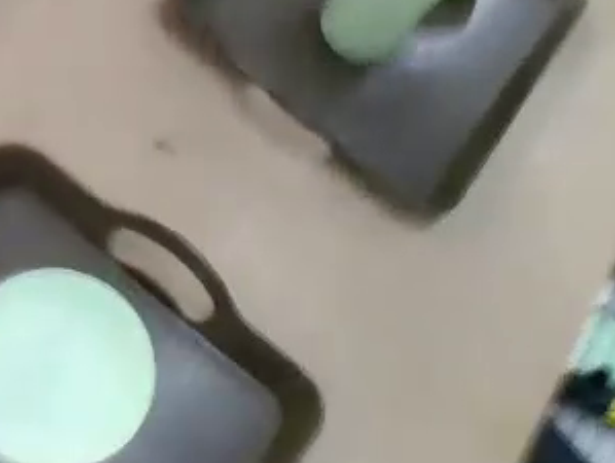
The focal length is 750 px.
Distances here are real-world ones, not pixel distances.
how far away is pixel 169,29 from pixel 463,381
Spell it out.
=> three hundred fifty-one millimetres
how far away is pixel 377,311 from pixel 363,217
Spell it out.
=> seventy-four millimetres
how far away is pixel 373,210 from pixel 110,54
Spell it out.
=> two hundred thirty-one millimetres
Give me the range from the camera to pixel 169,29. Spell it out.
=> five hundred sixty-three millimetres
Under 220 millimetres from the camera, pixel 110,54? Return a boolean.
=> false
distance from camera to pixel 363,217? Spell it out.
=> five hundred sixty-three millimetres
